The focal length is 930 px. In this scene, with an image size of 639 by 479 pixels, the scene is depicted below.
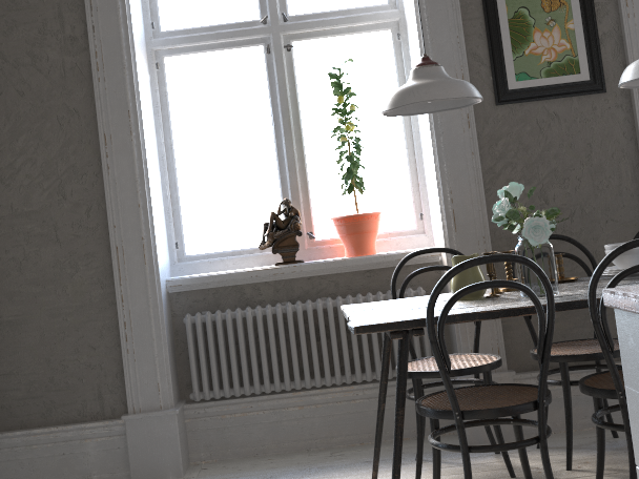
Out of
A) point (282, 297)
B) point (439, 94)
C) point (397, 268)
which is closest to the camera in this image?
point (439, 94)

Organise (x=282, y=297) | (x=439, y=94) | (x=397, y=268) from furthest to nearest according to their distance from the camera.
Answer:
(x=282, y=297), (x=397, y=268), (x=439, y=94)

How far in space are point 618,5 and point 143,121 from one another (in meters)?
2.32

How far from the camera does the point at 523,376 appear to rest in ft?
14.3

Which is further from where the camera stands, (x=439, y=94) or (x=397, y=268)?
(x=397, y=268)

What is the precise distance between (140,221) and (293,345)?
0.94 m

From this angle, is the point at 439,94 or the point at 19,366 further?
the point at 19,366

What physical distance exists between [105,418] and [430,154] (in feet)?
6.48

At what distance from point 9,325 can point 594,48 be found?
3044 mm

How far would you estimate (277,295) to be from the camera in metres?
4.60

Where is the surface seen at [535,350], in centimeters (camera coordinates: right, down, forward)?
(91, 47, 401)

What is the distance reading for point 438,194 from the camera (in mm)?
4390

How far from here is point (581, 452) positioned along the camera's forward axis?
4.00 metres

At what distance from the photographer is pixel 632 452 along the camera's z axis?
2.93m

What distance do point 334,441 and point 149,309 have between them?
3.64 ft

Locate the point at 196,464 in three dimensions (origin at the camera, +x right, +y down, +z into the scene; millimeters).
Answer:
(-599, 1087, 4553)

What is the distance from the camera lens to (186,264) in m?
4.74

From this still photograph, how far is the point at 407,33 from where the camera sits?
15.6ft

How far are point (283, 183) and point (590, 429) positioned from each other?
1876 mm

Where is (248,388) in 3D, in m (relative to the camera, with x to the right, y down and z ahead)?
(-0.34, 0.71, 4.50)

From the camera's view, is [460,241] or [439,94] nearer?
[439,94]

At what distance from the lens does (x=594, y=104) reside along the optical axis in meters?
4.40

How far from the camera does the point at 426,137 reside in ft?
14.9
